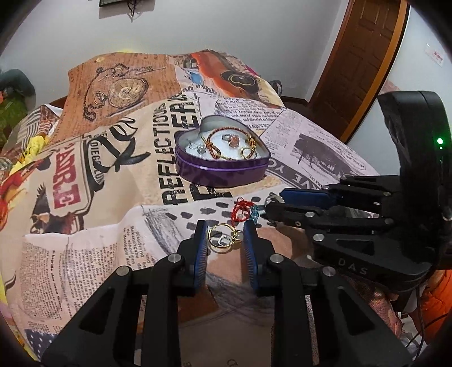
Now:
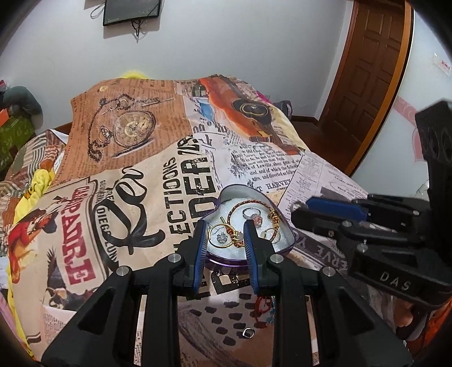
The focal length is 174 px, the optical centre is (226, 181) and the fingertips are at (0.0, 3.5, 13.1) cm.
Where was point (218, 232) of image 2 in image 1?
[198, 147]
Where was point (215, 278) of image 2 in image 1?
[193, 188]
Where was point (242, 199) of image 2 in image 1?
[221, 126]
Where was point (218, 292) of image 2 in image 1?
[195, 199]
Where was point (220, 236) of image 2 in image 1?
[199, 149]
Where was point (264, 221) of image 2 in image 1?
[241, 143]
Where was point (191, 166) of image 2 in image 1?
[179, 107]
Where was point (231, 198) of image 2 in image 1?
[212, 127]
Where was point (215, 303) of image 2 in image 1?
[192, 209]
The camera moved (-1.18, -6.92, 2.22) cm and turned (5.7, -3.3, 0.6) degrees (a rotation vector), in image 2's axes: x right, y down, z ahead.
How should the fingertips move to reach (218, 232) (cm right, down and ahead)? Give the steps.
In image 1: (198, 147)
Lens distortion: small
Without the rotation = (198, 147) rotated by (-5.7, 3.3, -0.6) degrees = (208, 165)
Parallax in y = 165 − 232 = -67 px
Pixels from centre = 165 − 181 = -16 px
Depth = (focal length × move down − pixels from centre × move ahead) / parallax = (174 × (-6.92) − (-16) × 2.22) / (-67) = (-1204.08 − (-35.52)) / (-67) = -1168.56 / (-67) = 17.4 cm
Right of the camera ≈ -0.9 cm
Down from the camera ≈ 5.2 cm
From the fingertips = (right, down, depth) − fingertips = (-0.9, 5.2, 17.4) − (0.0, 3.5, 13.1) = (-0.9, 1.7, 4.3) cm
If I closed now, would that point be between the fingertips? no
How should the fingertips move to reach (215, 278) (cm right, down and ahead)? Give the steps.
In image 1: (193, 188)
Lens distortion: too large to triangulate
Depth ≈ 14.8 cm
Right of the camera ≈ -1.1 cm
Down from the camera ≈ 9.3 cm
From the fingertips = (right, down, depth) − fingertips = (-1.1, 9.3, 14.8) − (0.0, 3.5, 13.1) = (-1.1, 5.8, 1.7) cm
If I closed now, would that point be between the fingertips? no
